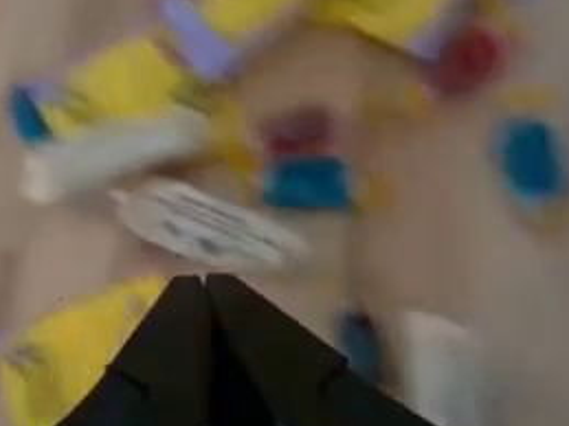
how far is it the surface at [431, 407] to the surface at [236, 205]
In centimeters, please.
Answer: 9.4 centimeters
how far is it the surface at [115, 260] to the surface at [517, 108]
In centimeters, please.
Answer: 16.0 centimeters
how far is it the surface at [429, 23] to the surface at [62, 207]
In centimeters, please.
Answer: 16.5 centimeters
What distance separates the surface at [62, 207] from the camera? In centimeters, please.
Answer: 30.1 centimeters
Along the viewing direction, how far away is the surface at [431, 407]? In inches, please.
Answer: 9.2 inches
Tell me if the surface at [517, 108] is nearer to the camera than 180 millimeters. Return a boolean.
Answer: false
